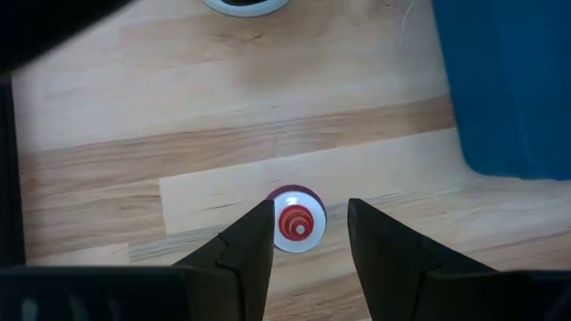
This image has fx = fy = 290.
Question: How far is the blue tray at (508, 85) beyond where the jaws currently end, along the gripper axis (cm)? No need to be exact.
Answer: 8 centimetres from the fingertips.

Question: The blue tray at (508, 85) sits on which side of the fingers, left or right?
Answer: From what I can see, right.

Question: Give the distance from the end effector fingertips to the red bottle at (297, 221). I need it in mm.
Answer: 18 millimetres in a straight line.

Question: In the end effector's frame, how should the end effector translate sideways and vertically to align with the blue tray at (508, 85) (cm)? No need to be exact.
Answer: Go 12 centimetres to the right and 4 centimetres up.

